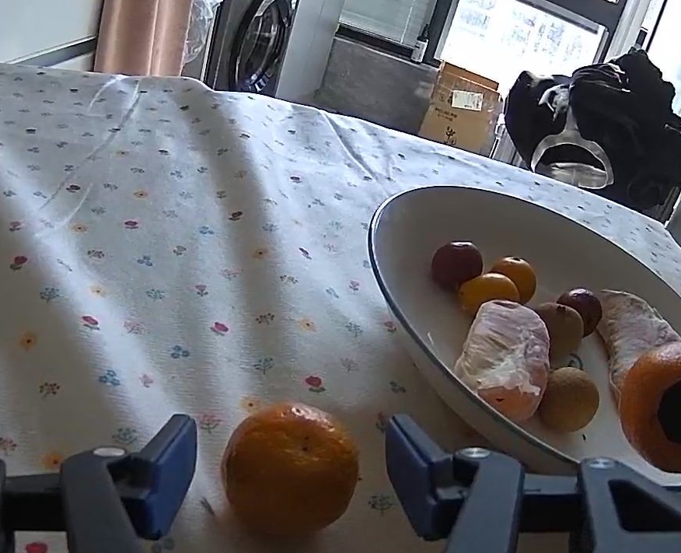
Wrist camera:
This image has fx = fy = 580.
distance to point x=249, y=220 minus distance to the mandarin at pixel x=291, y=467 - 0.14 metres
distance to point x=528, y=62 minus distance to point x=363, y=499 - 2.45 metres
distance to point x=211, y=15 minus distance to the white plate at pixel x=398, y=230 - 1.10 metres
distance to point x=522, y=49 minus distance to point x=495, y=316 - 2.37 metres
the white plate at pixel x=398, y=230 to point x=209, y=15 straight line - 1.32 metres
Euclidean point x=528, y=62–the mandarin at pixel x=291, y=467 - 2.88 metres
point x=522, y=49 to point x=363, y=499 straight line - 2.85 metres
